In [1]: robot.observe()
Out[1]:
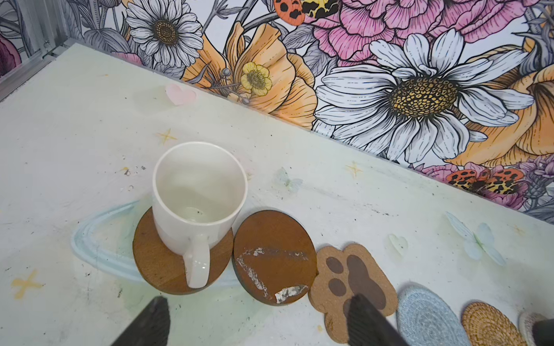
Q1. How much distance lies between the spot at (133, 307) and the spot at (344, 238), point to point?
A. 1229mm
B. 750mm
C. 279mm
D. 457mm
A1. C.

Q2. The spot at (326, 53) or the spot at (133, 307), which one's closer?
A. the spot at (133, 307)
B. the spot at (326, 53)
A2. A.

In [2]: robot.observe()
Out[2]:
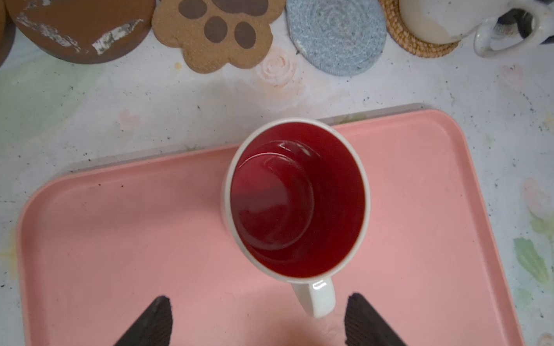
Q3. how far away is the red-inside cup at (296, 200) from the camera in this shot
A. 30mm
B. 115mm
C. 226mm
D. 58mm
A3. C.

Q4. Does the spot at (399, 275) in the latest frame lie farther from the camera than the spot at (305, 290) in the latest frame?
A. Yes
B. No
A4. A.

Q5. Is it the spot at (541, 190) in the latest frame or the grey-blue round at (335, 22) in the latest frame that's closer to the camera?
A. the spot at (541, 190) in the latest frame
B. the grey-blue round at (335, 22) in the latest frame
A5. B.

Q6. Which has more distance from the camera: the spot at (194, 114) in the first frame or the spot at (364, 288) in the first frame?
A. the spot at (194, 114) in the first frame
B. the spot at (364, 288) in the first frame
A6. A.

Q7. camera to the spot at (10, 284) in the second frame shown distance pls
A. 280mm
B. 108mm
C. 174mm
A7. C.

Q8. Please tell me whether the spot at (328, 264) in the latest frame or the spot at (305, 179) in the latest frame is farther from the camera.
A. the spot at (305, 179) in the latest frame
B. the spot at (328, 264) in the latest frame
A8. A.

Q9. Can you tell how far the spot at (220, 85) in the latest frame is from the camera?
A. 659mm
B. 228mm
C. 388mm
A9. B.

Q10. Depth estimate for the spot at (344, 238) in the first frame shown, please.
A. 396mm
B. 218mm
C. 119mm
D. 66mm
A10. A.

